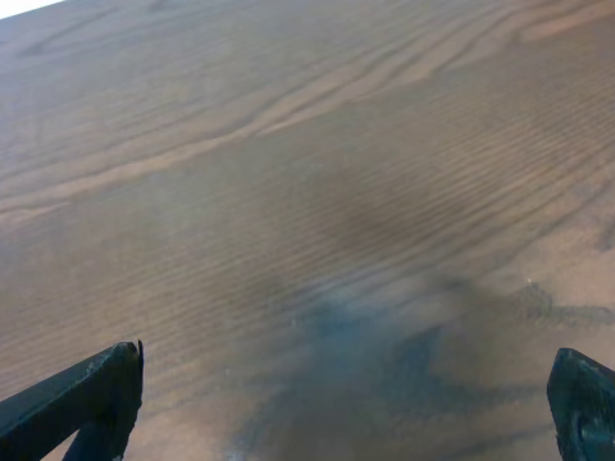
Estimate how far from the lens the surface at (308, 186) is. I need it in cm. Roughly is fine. 27 cm
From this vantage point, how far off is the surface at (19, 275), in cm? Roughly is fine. 28 cm
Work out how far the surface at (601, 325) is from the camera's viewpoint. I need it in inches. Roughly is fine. 7 in
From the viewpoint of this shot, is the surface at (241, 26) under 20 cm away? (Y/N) N
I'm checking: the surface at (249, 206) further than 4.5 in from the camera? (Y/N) Y
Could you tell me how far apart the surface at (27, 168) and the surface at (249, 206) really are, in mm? 193 mm
